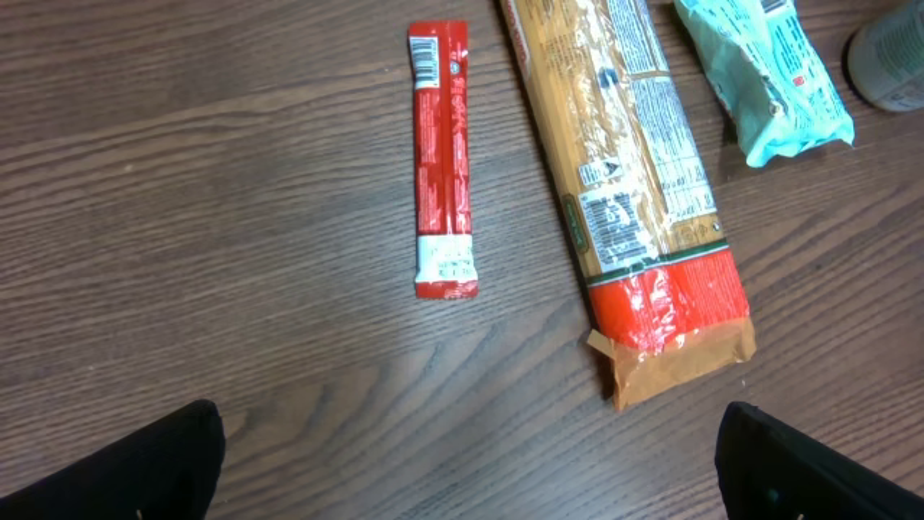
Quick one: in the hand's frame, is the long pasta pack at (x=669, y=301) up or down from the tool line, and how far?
Down by 5.4 cm

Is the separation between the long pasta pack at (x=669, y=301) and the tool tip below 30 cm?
Yes

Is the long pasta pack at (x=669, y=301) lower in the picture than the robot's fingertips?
No

